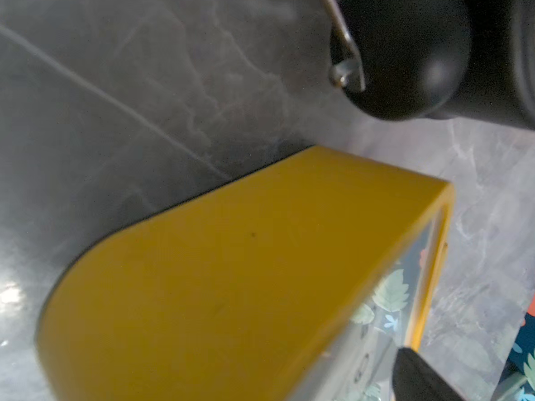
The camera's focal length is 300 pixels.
Q: how far are the fingertips from the black twin-bell clock at pixel (492, 23)? (in inches)
4.0 in
